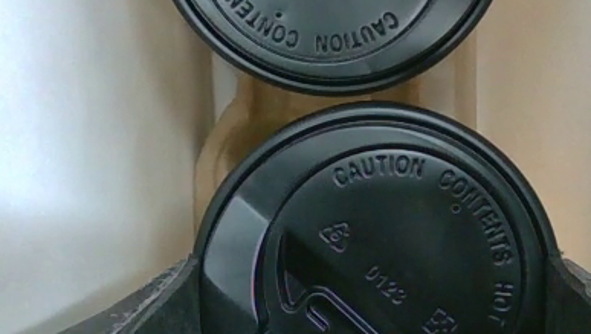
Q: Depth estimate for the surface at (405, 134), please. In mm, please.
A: 128 mm
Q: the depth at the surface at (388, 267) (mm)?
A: 132 mm
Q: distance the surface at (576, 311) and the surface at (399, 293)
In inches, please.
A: 1.4 in
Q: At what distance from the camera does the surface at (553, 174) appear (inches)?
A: 7.4 in
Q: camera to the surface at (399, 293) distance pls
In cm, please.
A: 13.3 cm
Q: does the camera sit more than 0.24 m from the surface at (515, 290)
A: nope
